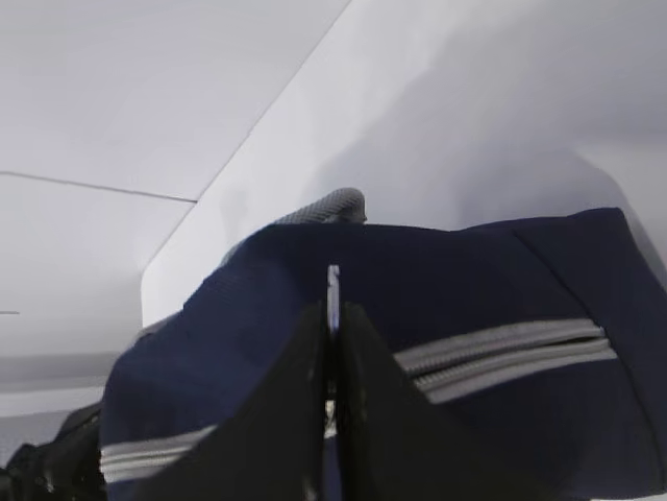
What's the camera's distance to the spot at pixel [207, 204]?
72.6 centimeters
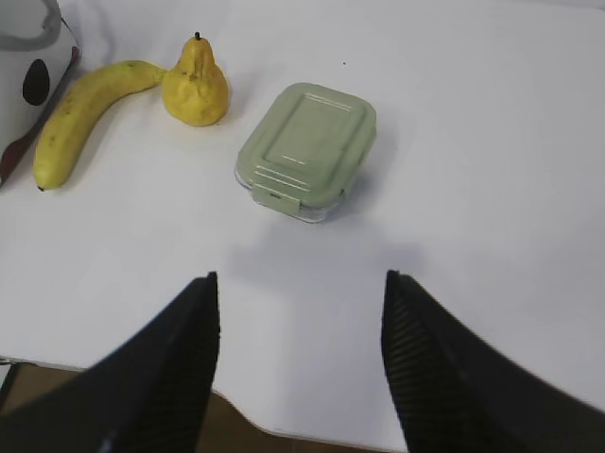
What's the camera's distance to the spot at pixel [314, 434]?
34.6 centimeters
